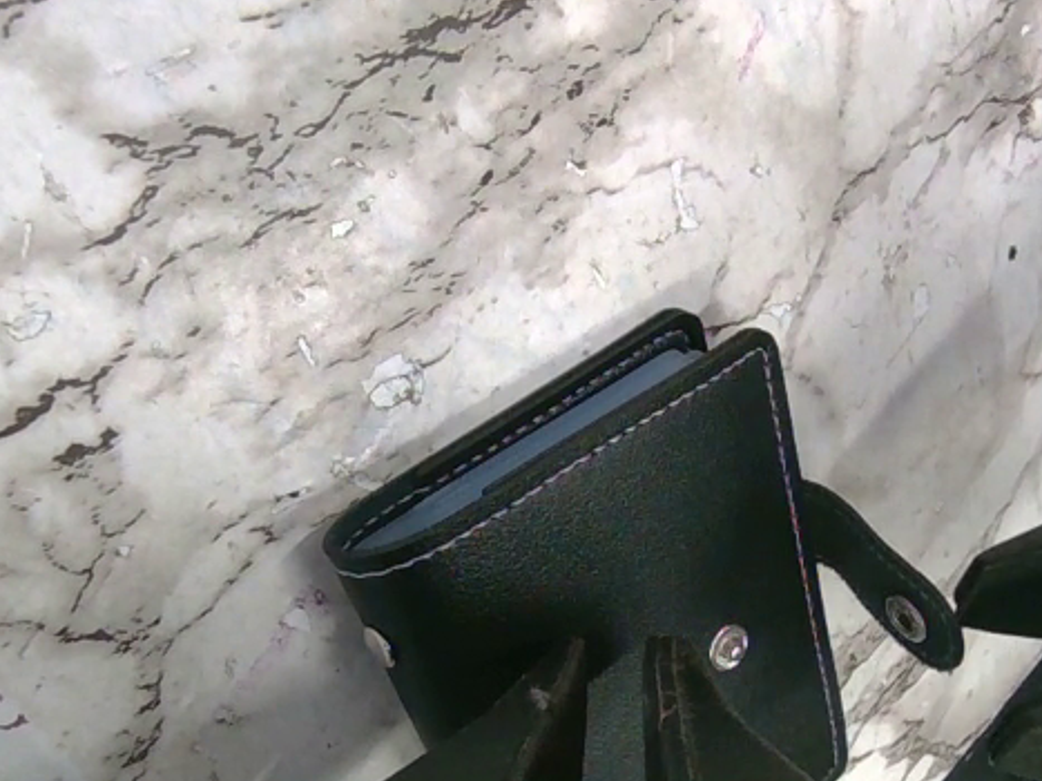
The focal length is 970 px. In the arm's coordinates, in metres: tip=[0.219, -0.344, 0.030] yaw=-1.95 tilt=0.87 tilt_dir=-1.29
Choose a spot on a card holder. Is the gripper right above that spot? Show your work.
Card holder: pixel (599, 514)
Where the gripper would land: (597, 648)
Error right in the image ≈ 0.001 m
Error up in the image ≈ 0.022 m
Image right, in the arm's axes = (cos(yaw), sin(yaw)) = (cos(-1.95), sin(-1.95)) = (-0.370, -0.929)
Image up, in the arm's axes = (-sin(yaw), cos(yaw)) = (0.929, -0.370)
Move = error right · image right + error up · image up = 0.001 · (-0.370, -0.929) + 0.022 · (0.929, -0.370) = (0.020, -0.009) m
New position = tip + move = (0.219, -0.344) + (0.020, -0.009) = (0.239, -0.353) m
Distance to move = √(0.020² + (-0.009)²) = 0.022 m
Lined up (within 0.02 m)? 0.022 ≥ 0.02, so no
